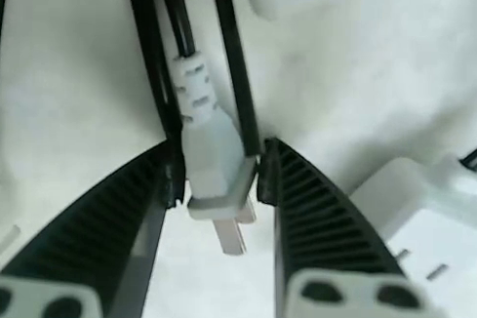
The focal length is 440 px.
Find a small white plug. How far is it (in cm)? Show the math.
Position in the image: (220, 176)
Edges: (209, 75), (230, 253)
Span in the image = √((230 - 209)² + (253 - 75)²) = 179 px
Actual span ≈ 4.5 cm
Distance from the camera = focal length × actual span / span in the image = 440 × 4.5 / 179 = 11.1 cm
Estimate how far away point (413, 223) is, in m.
0.11
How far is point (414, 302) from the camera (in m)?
0.07
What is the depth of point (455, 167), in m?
0.11
